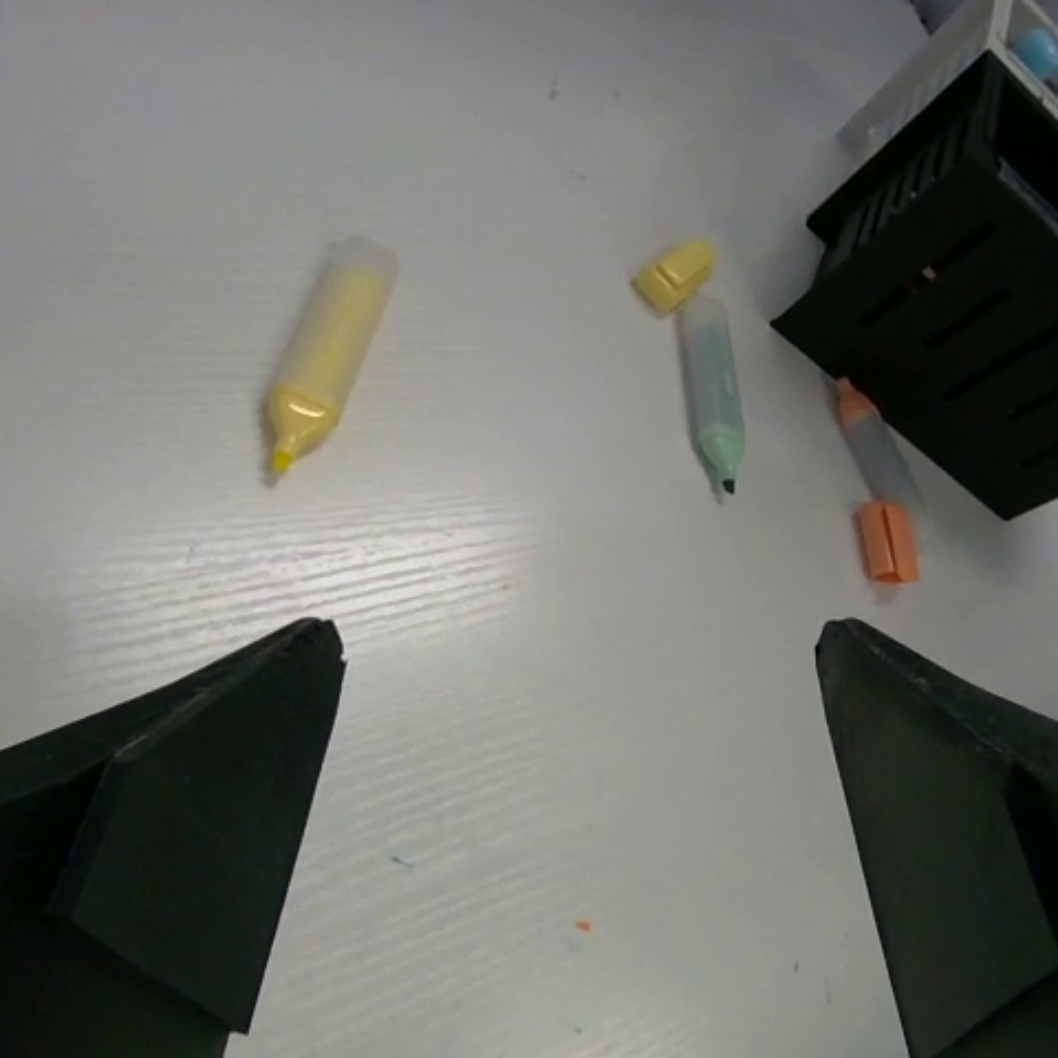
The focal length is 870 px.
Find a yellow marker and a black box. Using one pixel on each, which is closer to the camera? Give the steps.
Yellow marker: pixel (342, 314), depth ≈ 30.2 cm
Black box: pixel (1017, 318), depth ≈ 41.0 cm
Comparison: 30.2 < 41.0
Closer: yellow marker
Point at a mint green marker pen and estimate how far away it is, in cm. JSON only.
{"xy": [719, 435], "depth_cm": 38.6}
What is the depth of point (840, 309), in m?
0.440
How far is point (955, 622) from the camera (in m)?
0.446
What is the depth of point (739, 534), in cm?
38.4
